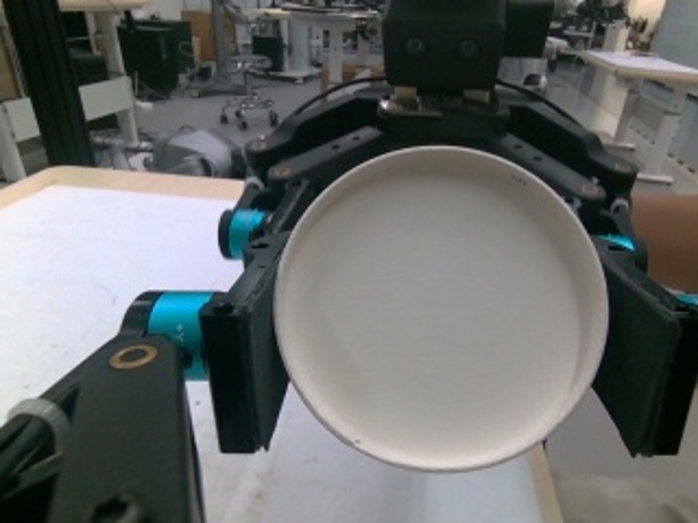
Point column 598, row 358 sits 7.8 cm from the camera.
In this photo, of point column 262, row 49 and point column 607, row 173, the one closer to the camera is point column 607, row 173.
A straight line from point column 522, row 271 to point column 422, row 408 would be 3.2 cm long.
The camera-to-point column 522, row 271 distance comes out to 8.7 cm.
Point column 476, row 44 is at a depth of 15.8 cm.
